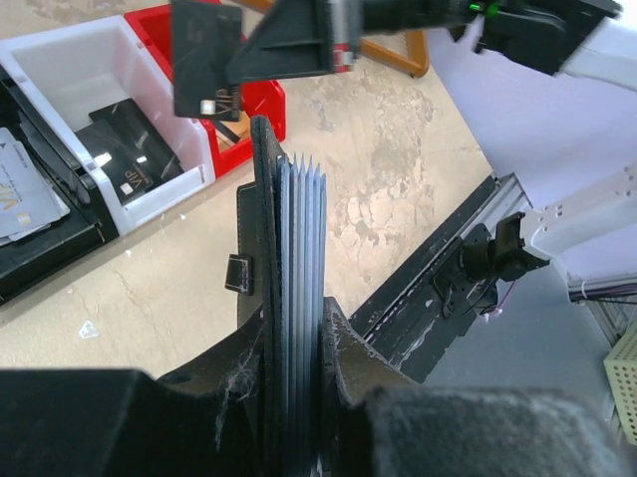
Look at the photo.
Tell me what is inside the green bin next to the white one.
The bin next to the white one is red, not green.

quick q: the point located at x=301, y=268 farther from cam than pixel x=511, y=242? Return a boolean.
false

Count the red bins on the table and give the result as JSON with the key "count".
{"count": 1}

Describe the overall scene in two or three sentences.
A wrist or gripper camera looks down on a beige, mottled tabletop, with dark gripper parts and a bundle of thin, pale blue-grey strips at the bottom centre. Open bins at the upper left hold flat dark and pale items, and another robot arm reaches in from the top holding a dark card-like item. Beyond the table's edge at the right are a dark rail with hardware and a pale floor.

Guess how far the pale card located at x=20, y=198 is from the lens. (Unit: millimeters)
360 millimeters

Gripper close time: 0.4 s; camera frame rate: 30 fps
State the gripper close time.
0.4 s

